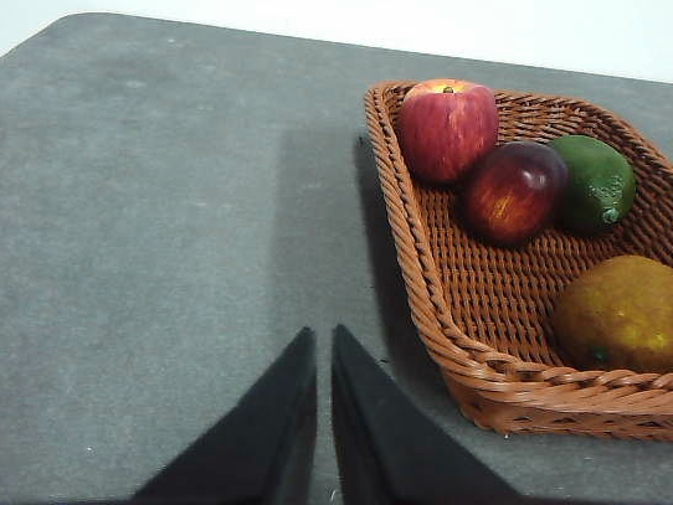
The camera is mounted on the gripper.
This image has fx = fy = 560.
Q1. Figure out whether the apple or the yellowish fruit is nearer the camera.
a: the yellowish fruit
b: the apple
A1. a: the yellowish fruit

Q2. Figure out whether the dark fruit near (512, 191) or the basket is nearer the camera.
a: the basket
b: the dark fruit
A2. a: the basket

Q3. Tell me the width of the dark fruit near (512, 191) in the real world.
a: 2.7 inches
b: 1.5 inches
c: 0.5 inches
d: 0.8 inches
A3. a: 2.7 inches

